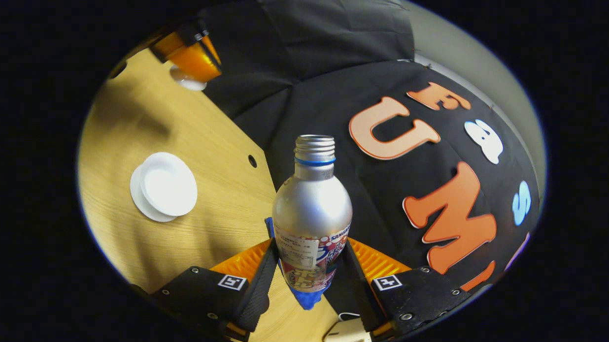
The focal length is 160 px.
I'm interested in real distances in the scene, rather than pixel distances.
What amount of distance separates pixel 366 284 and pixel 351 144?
50.8cm

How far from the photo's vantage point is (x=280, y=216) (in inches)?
3.70

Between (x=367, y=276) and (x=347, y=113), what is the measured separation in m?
0.636

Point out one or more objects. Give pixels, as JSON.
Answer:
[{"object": "teacup", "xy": [164, 186]}, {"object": "silver water bottle", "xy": [312, 208]}, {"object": "lid", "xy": [187, 82]}]

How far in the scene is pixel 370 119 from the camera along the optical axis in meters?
0.544

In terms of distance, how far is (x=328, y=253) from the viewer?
0.095 meters

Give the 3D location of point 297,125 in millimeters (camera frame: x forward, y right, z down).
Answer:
(640, -29, -216)

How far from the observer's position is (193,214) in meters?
0.210

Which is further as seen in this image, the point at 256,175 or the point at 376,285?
the point at 256,175

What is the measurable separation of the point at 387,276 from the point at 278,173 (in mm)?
562

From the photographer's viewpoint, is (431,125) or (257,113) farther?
(257,113)

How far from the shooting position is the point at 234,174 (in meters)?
0.406

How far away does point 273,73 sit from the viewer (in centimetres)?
61.5

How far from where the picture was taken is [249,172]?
486mm

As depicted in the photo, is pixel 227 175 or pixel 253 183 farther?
pixel 253 183

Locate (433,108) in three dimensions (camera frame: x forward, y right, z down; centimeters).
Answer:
(47.8, 57.7, -32.8)

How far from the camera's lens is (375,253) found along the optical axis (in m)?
0.101

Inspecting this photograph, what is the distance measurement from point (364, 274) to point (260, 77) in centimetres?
82.7
